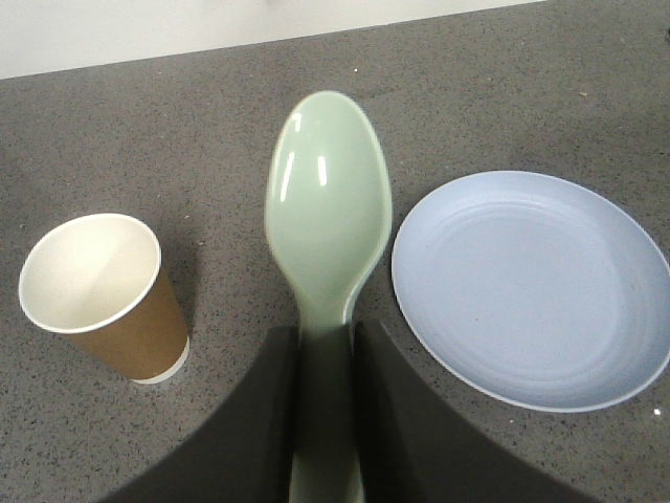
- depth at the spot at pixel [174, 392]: 0.410m.
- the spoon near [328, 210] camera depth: 0.132m.
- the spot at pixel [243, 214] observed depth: 0.511m.
